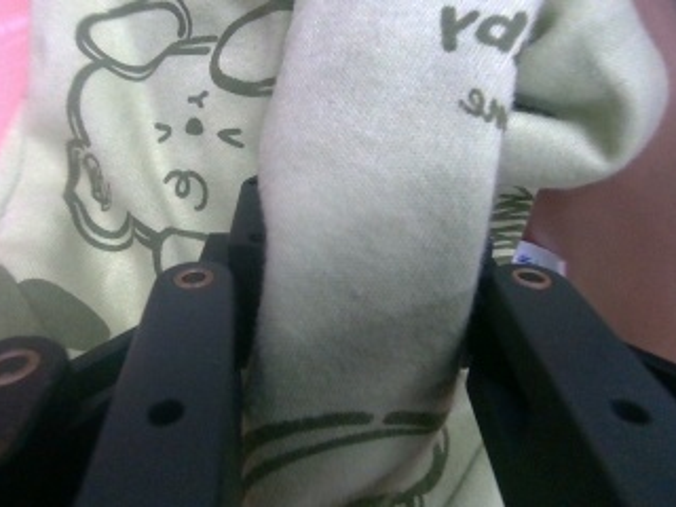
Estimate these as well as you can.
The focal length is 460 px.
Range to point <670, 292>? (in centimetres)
16.6 centimetres
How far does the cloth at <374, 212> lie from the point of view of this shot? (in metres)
0.075 metres
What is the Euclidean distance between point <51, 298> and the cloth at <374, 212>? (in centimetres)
9.4 centimetres
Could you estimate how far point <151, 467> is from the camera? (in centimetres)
4.6 centimetres
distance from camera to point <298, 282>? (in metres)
0.076 metres
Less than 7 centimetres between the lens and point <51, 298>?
nope
